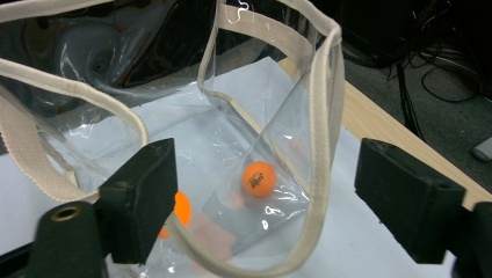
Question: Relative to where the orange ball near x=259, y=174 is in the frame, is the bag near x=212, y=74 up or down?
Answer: Up.

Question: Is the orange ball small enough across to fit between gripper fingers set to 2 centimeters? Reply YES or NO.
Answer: NO.

